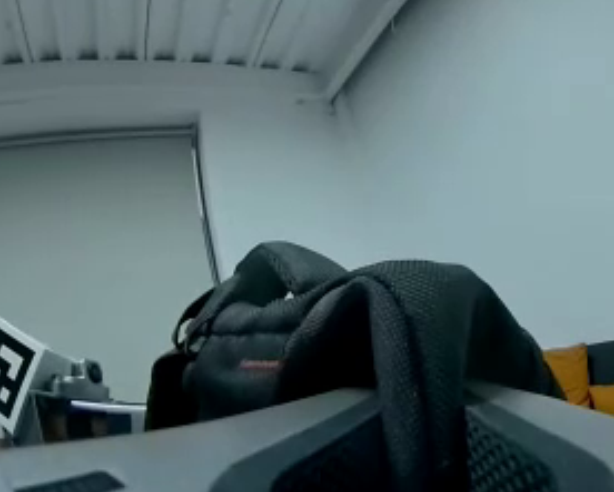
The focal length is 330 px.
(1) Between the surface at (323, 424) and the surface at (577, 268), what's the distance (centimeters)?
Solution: about 128.9 centimeters
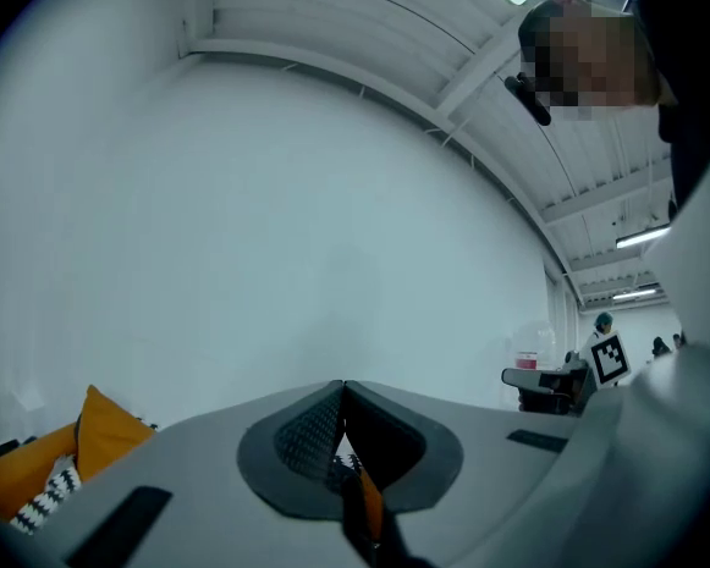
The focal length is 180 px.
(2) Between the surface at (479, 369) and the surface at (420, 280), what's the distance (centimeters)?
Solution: about 59.6 centimeters
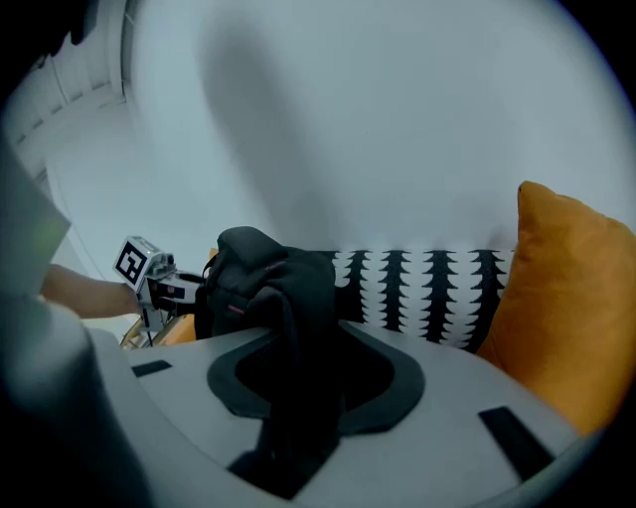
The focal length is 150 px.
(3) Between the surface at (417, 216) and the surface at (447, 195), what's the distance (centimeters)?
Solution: about 4.3 centimeters
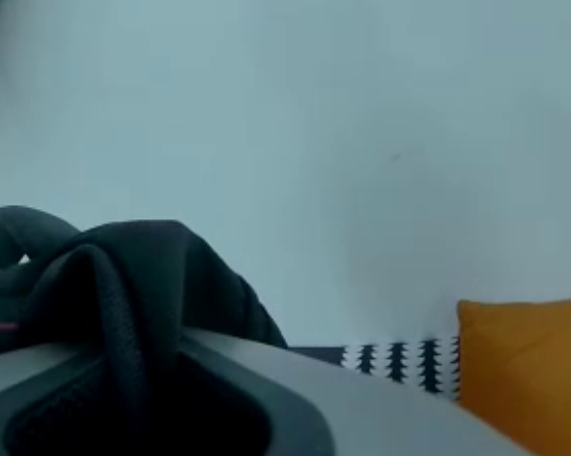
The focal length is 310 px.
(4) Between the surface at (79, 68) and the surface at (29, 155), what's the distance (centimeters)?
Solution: about 62.0 centimeters
